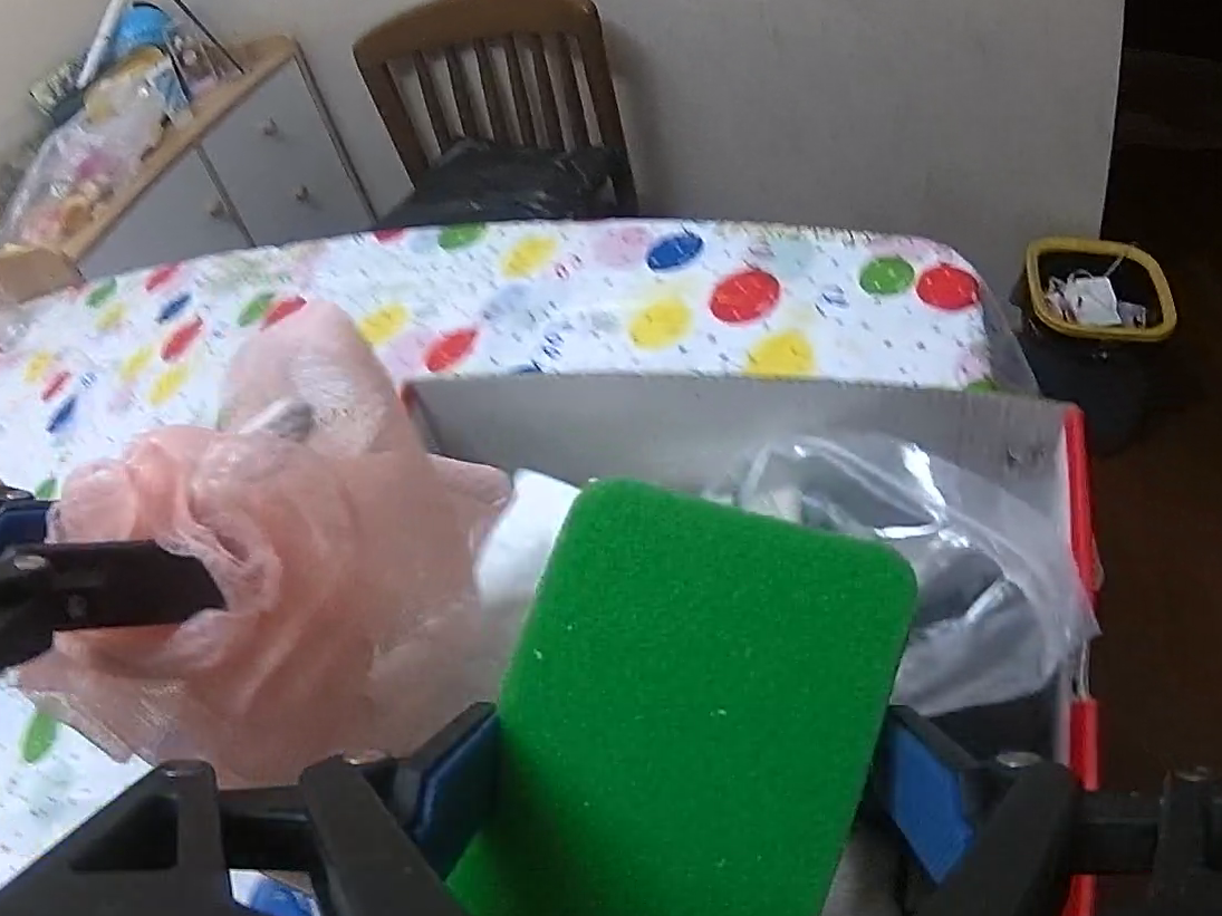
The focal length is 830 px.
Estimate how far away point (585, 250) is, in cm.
55.7
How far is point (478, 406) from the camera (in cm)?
34.7
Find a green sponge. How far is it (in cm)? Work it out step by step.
Location: (703, 715)
Edge pixels: (500, 693), (862, 795)
Span in pixels = sqrt((862 - 500)^2 + (795 - 693)^2) = 376 px
True span ≈ 6.1 cm
Depth = focal length * true span / span in pixels = 830 * 6.1 / 376 = 13.5 cm
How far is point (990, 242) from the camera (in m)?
1.247
